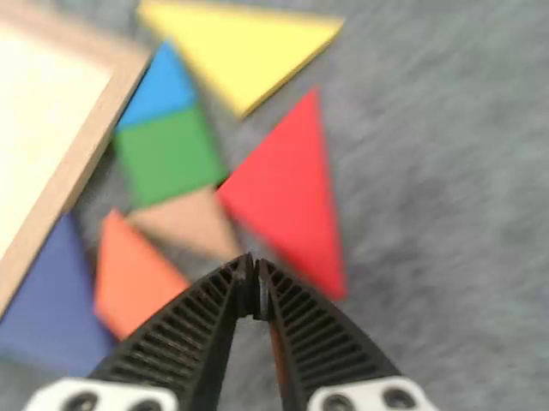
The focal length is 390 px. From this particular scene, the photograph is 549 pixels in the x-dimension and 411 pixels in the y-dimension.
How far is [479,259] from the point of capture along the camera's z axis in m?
0.177

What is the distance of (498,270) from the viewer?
0.580 feet

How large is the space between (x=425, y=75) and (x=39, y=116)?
0.586ft

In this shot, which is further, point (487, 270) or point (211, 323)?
point (487, 270)

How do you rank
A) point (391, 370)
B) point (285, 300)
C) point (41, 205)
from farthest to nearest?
point (41, 205) → point (285, 300) → point (391, 370)

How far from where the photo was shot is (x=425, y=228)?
17.6 cm

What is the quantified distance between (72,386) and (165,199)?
0.310 ft

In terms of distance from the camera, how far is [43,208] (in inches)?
5.62

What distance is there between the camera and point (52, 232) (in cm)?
14.3

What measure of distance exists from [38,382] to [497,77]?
250 mm

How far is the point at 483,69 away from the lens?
0.208m

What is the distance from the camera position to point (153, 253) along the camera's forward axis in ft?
0.484

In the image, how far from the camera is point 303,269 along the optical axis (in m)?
0.158

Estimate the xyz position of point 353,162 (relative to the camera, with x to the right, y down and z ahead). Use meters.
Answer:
(0.039, -0.018, 0.180)

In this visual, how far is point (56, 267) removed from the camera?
13.9 cm

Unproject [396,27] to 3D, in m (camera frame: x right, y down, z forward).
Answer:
(0.067, -0.092, 0.207)

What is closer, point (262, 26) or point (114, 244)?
point (114, 244)

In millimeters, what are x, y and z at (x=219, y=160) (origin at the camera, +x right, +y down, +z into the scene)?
(-22, -17, 166)

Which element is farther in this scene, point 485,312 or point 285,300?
point 485,312

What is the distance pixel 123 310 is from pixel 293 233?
7.1 cm

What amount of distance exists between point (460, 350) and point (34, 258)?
0.555 feet

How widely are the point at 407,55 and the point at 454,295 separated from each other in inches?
4.79

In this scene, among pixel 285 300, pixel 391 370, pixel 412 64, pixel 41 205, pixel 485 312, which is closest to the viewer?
pixel 391 370
